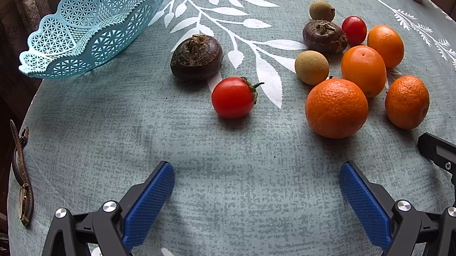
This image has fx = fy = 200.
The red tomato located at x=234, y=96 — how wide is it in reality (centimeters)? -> 3 cm
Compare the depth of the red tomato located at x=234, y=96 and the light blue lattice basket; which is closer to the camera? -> the red tomato
